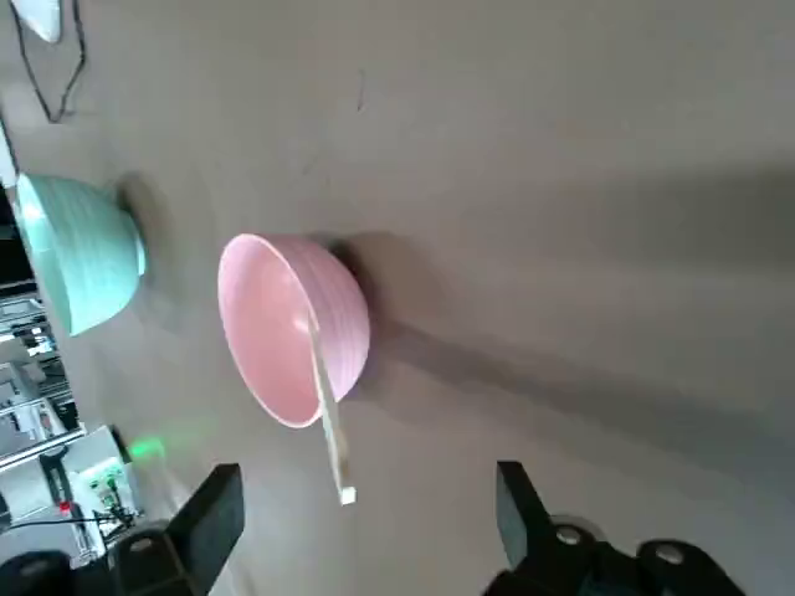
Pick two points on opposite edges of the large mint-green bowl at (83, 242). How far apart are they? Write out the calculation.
True size: about 16.8 cm
Edges: (52, 177), (115, 313)
Size in pixels = sqrt((115 - 52)^2 + (313 - 177)^2) = 150 px
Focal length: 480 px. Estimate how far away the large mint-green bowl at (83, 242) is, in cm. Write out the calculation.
Distance = focal length * true size / size in pixels = 480 * 16.8 / 150 = 53.8 cm
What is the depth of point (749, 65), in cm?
14.0
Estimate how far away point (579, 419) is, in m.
0.212
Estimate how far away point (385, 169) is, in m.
0.260
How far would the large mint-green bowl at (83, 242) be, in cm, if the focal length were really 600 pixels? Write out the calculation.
Distance = focal length * true size / size in pixels = 600 * 16.8 / 150 = 67.2 cm
